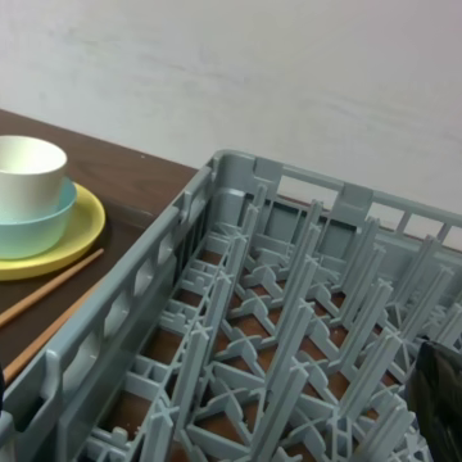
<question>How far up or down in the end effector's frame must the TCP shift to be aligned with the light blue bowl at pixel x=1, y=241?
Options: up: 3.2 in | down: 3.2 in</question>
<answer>down: 3.2 in</answer>
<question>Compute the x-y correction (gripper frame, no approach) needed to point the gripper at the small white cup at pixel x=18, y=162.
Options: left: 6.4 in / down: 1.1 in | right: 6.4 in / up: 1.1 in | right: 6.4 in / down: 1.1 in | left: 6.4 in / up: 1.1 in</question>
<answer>left: 6.4 in / down: 1.1 in</answer>
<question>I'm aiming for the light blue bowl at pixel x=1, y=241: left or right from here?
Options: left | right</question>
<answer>left</answer>
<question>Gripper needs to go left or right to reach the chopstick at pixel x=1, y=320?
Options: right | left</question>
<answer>left</answer>
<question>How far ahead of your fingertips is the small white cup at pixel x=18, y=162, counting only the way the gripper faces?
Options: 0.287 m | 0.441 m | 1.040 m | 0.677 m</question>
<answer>0.287 m</answer>
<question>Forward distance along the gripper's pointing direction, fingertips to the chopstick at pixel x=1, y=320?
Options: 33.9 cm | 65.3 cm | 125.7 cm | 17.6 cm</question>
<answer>17.6 cm</answer>
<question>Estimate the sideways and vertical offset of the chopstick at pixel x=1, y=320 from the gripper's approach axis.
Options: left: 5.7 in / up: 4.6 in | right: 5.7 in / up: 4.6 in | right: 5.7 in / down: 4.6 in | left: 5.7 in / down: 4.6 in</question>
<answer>left: 5.7 in / down: 4.6 in</answer>
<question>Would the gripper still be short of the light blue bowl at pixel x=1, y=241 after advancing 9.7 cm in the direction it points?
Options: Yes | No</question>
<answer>Yes</answer>
